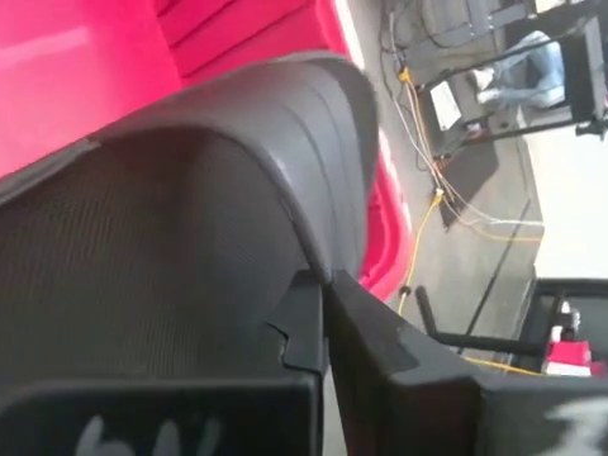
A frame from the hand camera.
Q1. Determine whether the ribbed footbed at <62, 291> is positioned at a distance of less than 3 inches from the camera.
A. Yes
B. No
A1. B

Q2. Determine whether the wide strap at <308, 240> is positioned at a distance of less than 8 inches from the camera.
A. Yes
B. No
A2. A

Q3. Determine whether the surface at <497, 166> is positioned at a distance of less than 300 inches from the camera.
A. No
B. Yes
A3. B

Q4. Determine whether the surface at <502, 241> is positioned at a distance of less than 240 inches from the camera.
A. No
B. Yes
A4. B

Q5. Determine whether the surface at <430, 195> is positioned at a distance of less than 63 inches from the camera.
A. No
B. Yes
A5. A

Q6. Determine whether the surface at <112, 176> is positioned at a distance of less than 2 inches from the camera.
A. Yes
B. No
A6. B

